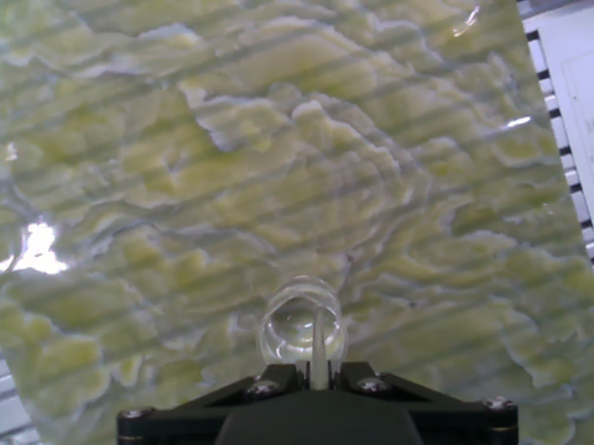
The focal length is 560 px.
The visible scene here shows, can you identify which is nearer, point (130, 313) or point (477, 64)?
point (477, 64)

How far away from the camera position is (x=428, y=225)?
560 millimetres

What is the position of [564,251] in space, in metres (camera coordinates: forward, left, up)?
(0.560, -0.274, -0.030)

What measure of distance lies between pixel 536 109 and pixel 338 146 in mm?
199

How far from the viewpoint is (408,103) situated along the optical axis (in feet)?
1.787

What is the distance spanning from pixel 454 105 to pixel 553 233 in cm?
16.5

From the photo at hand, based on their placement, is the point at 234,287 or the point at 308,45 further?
the point at 234,287

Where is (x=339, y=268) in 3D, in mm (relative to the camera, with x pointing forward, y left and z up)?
(569, -44, -47)

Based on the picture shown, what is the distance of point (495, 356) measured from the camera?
577mm

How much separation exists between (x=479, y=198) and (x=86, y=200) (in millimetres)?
392

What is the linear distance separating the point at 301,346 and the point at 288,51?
289mm

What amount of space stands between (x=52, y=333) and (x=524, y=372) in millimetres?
487

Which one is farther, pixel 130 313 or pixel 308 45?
pixel 130 313

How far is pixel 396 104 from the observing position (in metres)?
0.545

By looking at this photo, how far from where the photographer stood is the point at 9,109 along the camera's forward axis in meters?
0.556

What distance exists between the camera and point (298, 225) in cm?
56.4

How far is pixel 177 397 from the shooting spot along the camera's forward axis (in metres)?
0.591

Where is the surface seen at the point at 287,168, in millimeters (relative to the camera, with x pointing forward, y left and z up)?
(556, 9, 54)

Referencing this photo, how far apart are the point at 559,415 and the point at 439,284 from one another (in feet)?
0.636

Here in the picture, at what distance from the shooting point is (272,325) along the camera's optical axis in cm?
56.0

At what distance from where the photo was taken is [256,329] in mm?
579
